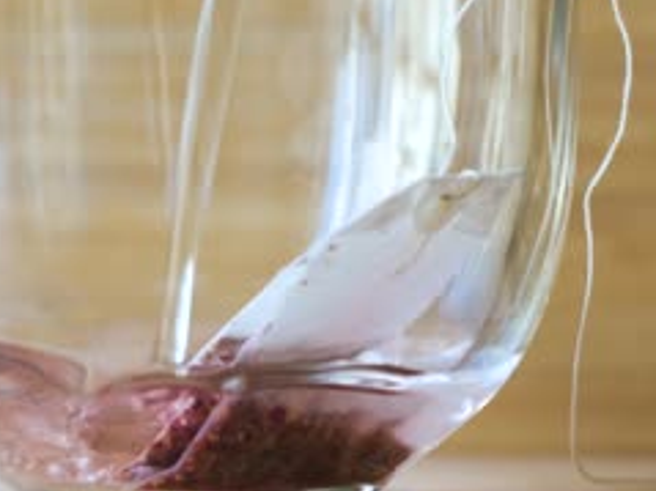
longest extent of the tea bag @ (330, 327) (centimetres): 6.5
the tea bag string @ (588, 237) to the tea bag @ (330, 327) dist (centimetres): 8.3
